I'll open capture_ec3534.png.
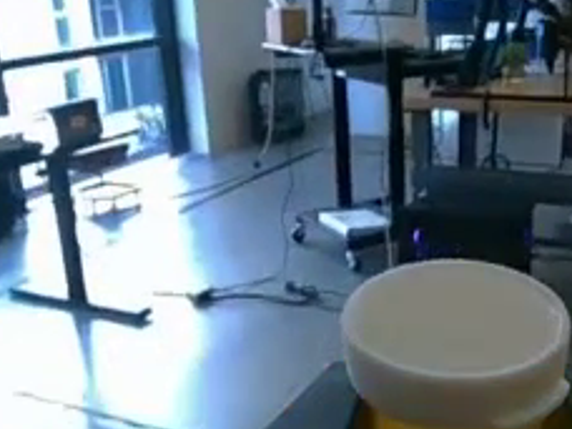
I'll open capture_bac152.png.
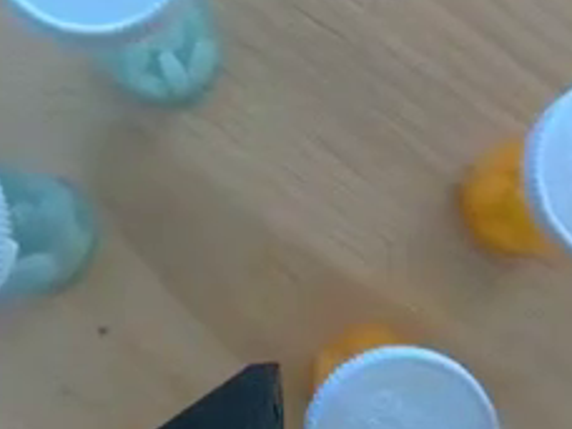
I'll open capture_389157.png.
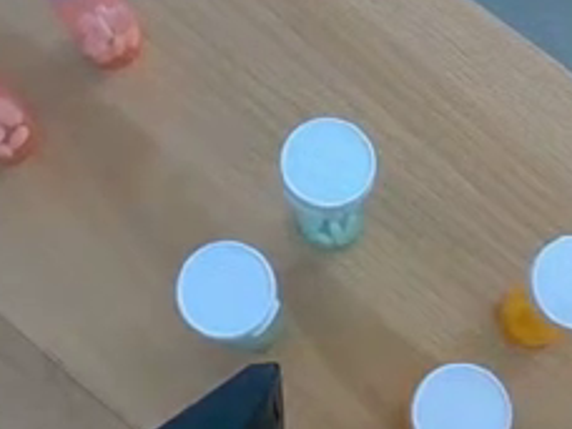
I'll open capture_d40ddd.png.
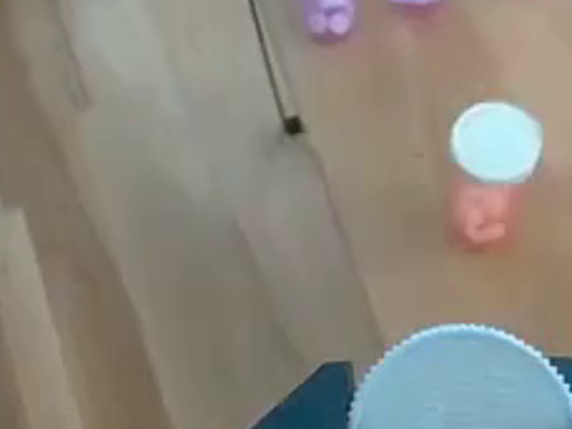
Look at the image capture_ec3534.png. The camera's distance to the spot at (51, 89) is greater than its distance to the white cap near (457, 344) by 4.71 metres.
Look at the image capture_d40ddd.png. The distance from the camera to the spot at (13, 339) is 0.45 metres.
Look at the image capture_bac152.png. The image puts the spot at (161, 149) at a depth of 0.17 metres.
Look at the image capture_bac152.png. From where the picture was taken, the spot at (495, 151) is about 0.16 metres away.
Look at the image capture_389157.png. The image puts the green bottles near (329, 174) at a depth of 0.22 metres.
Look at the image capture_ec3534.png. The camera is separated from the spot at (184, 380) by 2.76 metres.
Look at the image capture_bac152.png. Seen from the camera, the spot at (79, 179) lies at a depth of 0.17 metres.
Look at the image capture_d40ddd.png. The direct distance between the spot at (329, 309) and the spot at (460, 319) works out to 0.16 metres.
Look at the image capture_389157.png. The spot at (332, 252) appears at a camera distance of 0.28 metres.
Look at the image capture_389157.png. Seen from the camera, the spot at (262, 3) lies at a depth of 0.31 metres.
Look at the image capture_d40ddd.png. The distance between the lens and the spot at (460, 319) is 0.28 metres.
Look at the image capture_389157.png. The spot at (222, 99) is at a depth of 0.30 metres.
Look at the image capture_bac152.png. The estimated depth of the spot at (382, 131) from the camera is 0.17 metres.
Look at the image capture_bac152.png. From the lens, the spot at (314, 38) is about 0.17 metres away.
